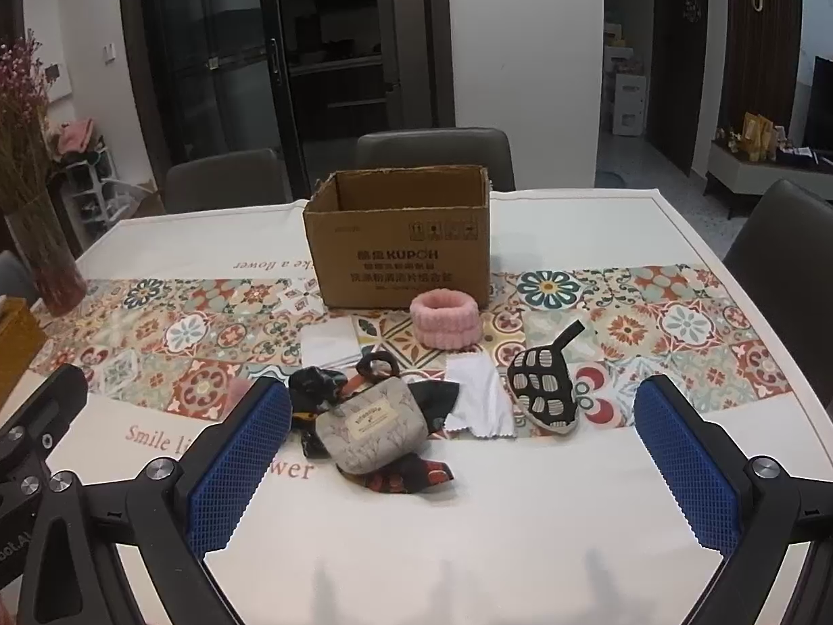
Tell me which is wider in reality: the plain brown cardboard box @ [387, 235] or the grey pouch. Answer: The plain brown cardboard box
is the grey pouch down or up from the plain brown cardboard box @ [387, 235] in the frame Answer: Down
